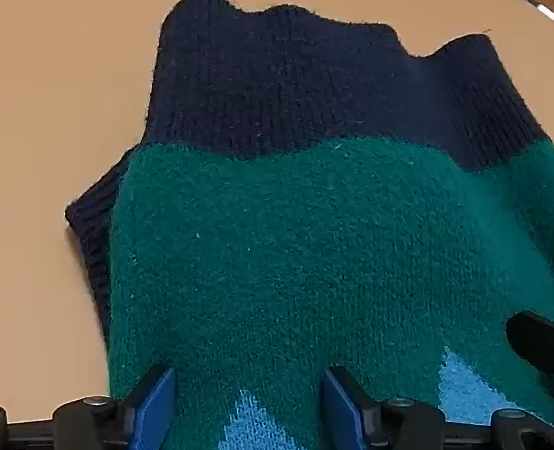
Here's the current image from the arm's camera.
Of point x=413, y=423 and point x=17, y=296, the camera is farther from point x=17, y=296.
Along the camera's viewing axis, point x=529, y=373 is 18.9 cm out.
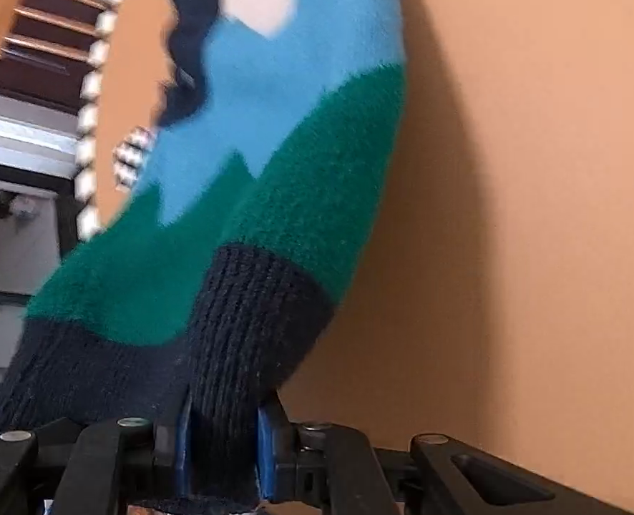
Of point x=8, y=209 and point x=542, y=341, the camera is farther from point x=8, y=209.
Along the camera's viewing axis, point x=112, y=113 is 55.4 cm out.
